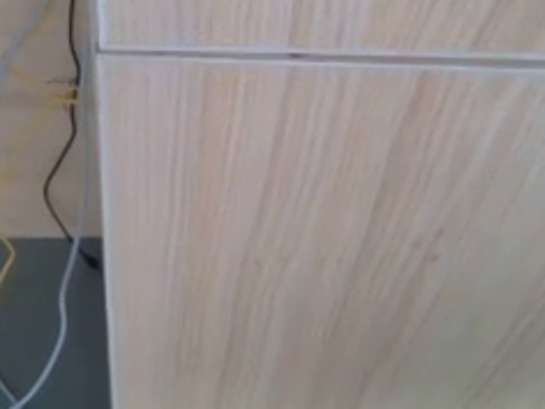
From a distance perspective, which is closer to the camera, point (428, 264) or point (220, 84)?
point (220, 84)

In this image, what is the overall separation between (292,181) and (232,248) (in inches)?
3.09

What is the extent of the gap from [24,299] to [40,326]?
0.053m

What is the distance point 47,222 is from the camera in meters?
1.164

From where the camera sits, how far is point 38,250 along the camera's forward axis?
116.3cm

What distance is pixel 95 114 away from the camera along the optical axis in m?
0.397

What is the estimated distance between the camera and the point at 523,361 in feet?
2.334

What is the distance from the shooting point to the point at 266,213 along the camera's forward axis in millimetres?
484

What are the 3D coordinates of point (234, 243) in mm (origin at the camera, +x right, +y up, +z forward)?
(-26, -26, 508)

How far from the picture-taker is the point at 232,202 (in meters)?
0.468

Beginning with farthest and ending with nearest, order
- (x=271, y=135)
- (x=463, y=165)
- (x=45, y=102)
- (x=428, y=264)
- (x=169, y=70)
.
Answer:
(x=45, y=102), (x=428, y=264), (x=463, y=165), (x=271, y=135), (x=169, y=70)

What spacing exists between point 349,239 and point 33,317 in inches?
28.62

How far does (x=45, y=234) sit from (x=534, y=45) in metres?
0.943

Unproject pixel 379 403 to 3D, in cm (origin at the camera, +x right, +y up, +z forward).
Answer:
(9.9, -18.6, 74.2)

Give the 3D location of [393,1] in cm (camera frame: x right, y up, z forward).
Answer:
(5.6, 9.5, 35.5)

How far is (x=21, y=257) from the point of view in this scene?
1153 millimetres

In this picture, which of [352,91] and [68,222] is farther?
[68,222]

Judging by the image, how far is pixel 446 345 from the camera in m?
0.670

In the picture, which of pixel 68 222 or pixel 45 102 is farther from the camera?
pixel 68 222

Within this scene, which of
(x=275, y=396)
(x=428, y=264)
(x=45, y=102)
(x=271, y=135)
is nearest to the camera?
(x=271, y=135)

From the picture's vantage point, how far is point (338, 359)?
66.4cm

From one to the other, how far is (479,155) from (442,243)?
0.095 metres

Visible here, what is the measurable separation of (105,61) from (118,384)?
367 millimetres
